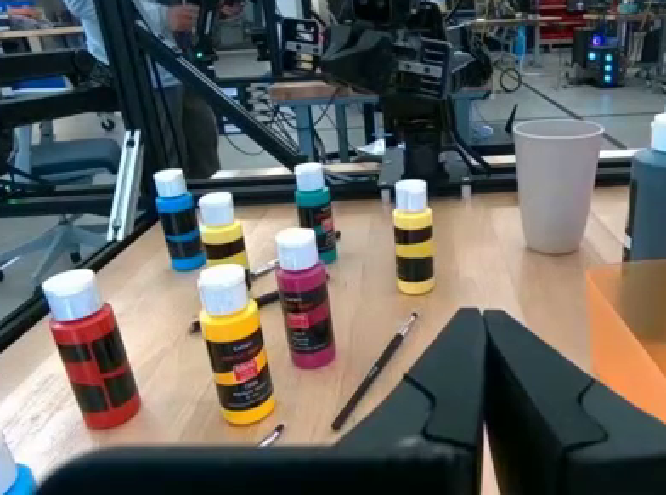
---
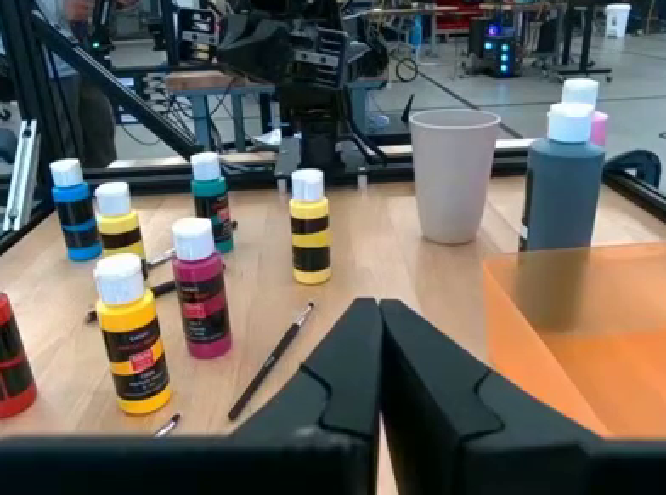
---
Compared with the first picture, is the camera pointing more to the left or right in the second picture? right
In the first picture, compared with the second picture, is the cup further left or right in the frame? right
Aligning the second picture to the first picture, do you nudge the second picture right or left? right
